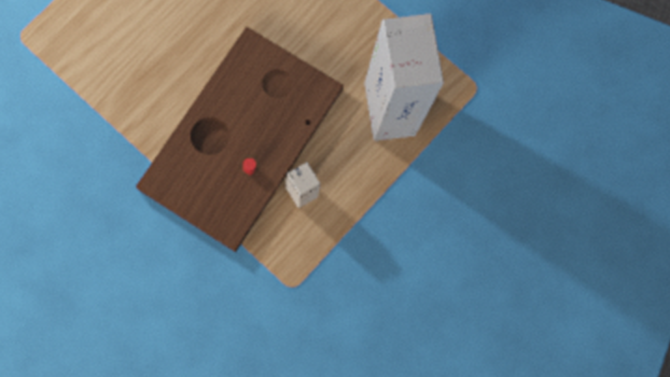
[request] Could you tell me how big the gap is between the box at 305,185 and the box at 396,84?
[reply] around 0.07 m
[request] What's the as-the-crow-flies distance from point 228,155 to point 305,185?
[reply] around 0.09 m
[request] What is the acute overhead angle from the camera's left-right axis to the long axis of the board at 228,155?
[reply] around 58°
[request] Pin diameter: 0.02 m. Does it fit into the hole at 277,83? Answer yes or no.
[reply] yes
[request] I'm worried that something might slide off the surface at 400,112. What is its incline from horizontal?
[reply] around 90°
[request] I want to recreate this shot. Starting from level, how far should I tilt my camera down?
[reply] around 77°
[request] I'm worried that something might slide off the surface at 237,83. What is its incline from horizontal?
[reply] around 0°
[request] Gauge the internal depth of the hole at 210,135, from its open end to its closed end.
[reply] around 0.01 m
